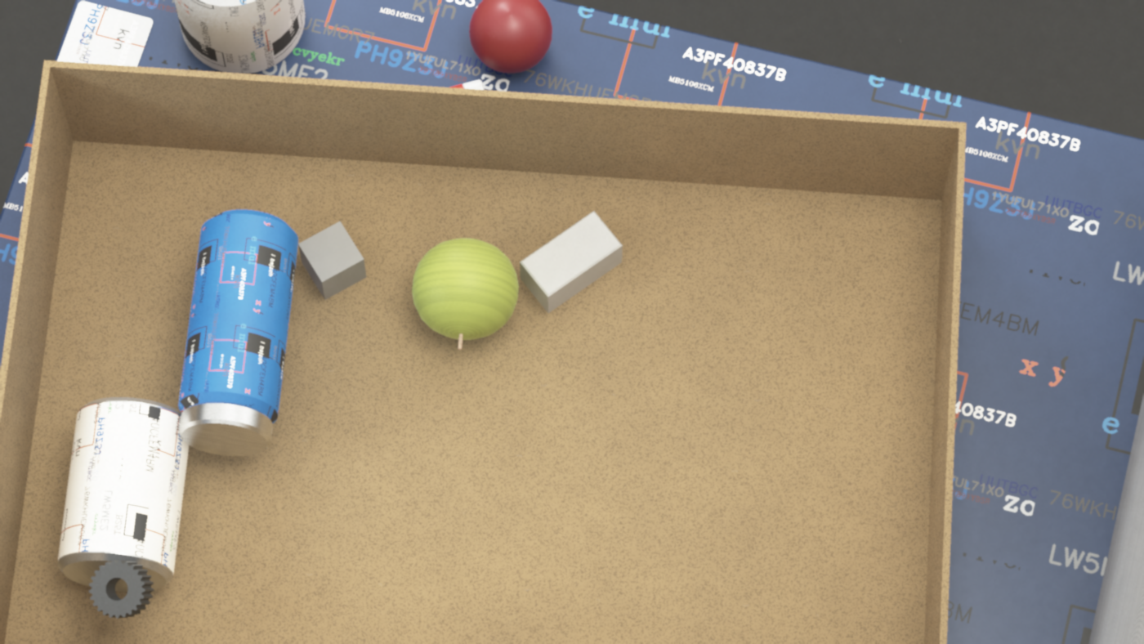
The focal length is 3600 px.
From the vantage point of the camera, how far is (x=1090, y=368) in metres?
2.39

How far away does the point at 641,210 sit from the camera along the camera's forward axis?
2430 millimetres

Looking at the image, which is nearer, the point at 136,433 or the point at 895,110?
the point at 136,433

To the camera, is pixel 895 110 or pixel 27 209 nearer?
pixel 27 209

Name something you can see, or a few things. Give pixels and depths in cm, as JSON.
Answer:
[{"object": "jar", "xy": [237, 333], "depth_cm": 230.2}, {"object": "gear", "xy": [109, 594], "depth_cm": 224.9}]

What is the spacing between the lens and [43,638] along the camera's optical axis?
2.32m

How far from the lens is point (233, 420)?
2.28m

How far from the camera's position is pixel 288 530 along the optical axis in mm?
2347

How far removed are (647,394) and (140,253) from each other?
35.4cm

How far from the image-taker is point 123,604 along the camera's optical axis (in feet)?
7.36

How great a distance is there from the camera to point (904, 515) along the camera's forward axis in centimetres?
235.1

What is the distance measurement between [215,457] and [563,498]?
9.08 inches

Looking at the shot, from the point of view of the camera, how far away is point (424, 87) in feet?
7.66

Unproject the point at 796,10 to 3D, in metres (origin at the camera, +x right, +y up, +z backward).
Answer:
(0.214, 0.298, -3.438)

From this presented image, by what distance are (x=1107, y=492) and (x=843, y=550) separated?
17.9 centimetres

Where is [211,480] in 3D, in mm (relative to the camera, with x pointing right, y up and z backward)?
(-237, -104, -2359)

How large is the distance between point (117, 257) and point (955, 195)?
56.3cm
